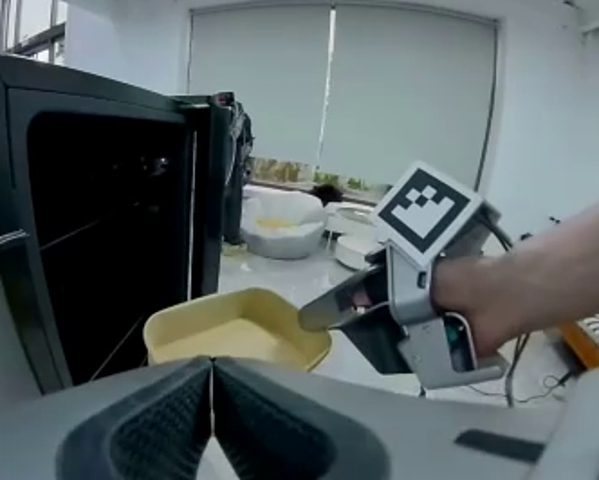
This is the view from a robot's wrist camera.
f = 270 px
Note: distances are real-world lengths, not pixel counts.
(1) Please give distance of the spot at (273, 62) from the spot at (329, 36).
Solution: 0.68 m.
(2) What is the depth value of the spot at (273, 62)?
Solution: 2.82 m.
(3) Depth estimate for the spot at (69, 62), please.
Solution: 2.72 m.
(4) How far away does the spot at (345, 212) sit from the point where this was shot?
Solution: 2.79 m.
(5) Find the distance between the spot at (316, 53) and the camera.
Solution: 2.74 m.
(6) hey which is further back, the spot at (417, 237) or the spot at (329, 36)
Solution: The spot at (329, 36).
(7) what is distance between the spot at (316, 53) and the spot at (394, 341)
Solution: 3.28 m.
